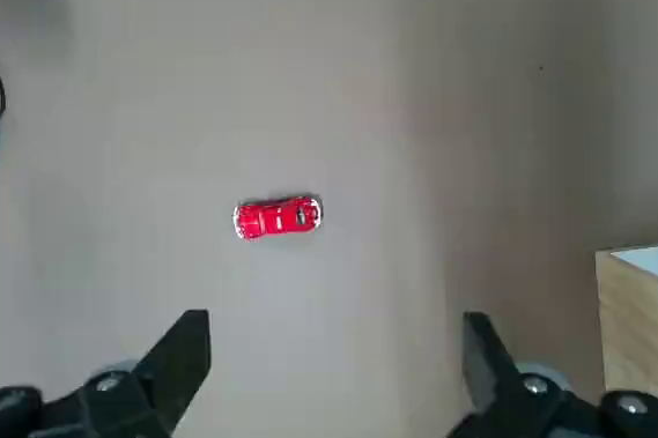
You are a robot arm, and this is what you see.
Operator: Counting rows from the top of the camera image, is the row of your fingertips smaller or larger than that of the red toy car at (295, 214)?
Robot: larger
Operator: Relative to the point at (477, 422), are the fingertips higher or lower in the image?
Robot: higher
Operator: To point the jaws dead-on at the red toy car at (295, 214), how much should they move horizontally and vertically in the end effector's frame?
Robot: 88 mm left / 57 mm down
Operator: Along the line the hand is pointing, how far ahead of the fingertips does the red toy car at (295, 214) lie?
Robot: roughly 434 mm
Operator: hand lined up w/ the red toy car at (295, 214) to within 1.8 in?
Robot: no
